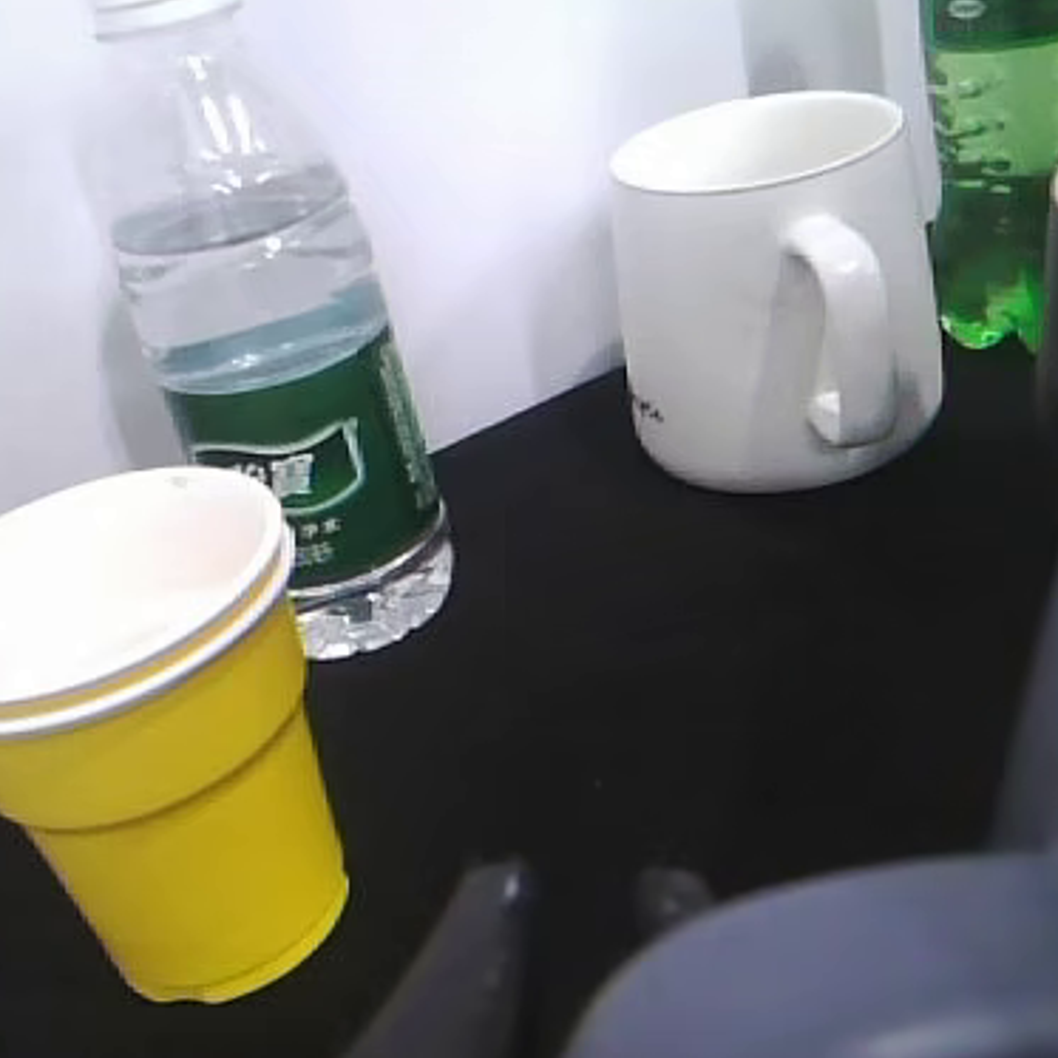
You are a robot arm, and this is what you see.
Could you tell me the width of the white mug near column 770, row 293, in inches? 3.4 in
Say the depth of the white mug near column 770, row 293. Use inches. 14.2 in
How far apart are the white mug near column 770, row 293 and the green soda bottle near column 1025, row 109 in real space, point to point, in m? 0.109 m
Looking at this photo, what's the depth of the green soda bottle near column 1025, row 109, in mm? 402 mm
